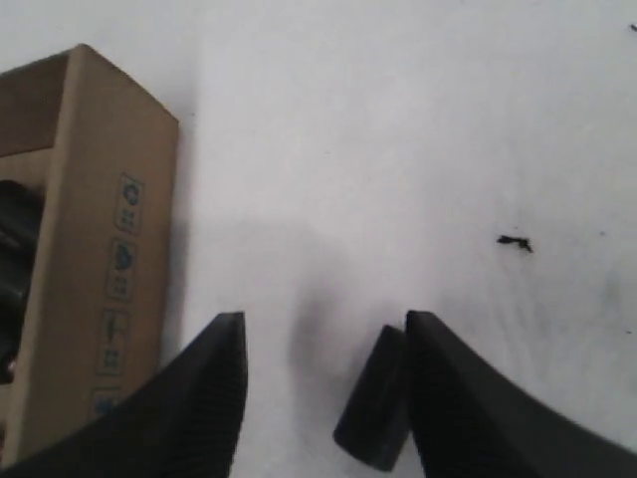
Prompt: The surface at <383, 37> from the short black sleeve near <373, 414>, distance?
Response: 11.8 cm

Prompt: What's nearer the camera in this picture, the short black sleeve near <373, 414> or the surface at <518, 88>?
Response: The short black sleeve near <373, 414>

Prompt: I need to know: is the surface at <383, 37> nearer the camera than the surface at <82, 300> is? Write 1 for yes and 0 for no.
Response: 0

Prompt: what depth is the box wall near <95, 259> at
Response: 13.4 cm

Prompt: Tell me: the surface at <201, 340> or the surface at <291, 436>, which is nearer the camera?
Response: The surface at <201, 340>

